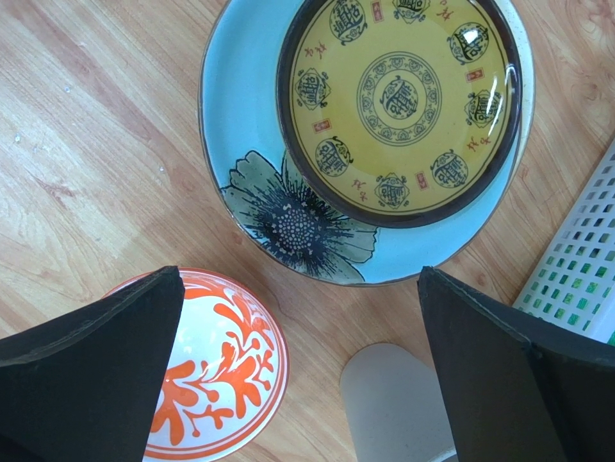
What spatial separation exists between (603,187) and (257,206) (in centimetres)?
23.3

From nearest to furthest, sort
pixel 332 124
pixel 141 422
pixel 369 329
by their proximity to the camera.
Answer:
pixel 141 422 < pixel 332 124 < pixel 369 329

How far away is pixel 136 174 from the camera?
0.832ft

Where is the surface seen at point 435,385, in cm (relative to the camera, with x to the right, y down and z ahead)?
(7.2, 8.6, 23.1)

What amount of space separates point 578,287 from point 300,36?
0.713 feet

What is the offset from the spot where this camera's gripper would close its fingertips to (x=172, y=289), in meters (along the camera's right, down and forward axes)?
(-0.043, 0.003, -0.013)

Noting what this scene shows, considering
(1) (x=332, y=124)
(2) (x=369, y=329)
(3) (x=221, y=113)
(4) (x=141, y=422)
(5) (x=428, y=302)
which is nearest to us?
(4) (x=141, y=422)

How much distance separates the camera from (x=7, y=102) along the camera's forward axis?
0.234 metres

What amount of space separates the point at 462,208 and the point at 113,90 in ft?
0.728

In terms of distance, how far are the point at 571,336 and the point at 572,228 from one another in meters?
0.240

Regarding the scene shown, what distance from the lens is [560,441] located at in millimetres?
69

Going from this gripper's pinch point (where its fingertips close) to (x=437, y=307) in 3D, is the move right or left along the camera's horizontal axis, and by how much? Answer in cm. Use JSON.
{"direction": "right", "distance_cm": 4.3}

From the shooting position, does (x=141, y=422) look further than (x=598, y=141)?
No

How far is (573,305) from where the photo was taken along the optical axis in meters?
0.243

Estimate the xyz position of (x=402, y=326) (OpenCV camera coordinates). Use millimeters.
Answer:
(70, 70, 305)

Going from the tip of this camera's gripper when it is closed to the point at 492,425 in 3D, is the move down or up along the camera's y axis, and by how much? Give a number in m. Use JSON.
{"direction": "down", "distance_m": 0.027}

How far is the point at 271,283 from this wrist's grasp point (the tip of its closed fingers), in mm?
135

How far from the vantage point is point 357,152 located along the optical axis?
248 millimetres

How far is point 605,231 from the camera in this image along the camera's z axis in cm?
25.1

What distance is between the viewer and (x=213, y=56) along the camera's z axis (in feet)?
0.696

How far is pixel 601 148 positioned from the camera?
1.012 ft

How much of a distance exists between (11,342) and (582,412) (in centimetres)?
10.2

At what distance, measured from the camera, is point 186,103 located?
0.252m

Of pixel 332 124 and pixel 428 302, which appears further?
pixel 332 124

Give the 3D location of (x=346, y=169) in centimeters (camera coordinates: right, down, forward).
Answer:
(2.3, -3.6, 24.7)

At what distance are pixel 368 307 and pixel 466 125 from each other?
13.9 centimetres

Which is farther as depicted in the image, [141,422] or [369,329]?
[369,329]
